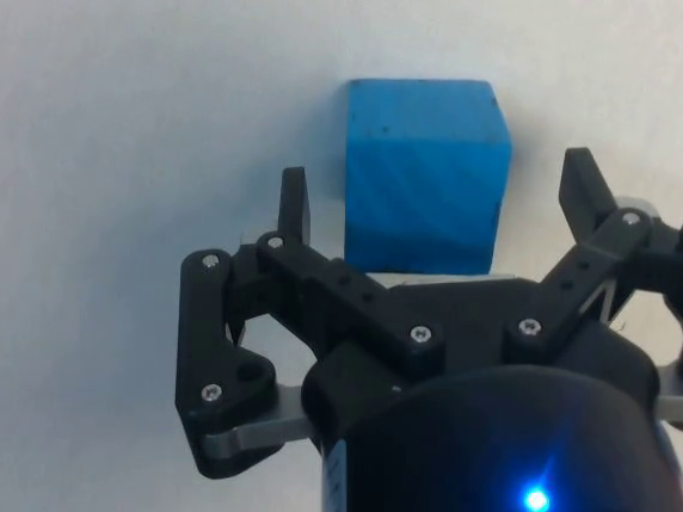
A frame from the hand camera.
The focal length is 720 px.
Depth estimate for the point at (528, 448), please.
The depth is 10.6cm.
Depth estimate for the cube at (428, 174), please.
The depth is 22.0cm.
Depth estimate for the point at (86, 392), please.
The depth is 34.8cm.
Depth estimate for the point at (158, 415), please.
The depth is 35.6cm.
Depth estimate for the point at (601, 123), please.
The depth is 26.2cm.
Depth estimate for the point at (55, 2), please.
The depth is 24.6cm.
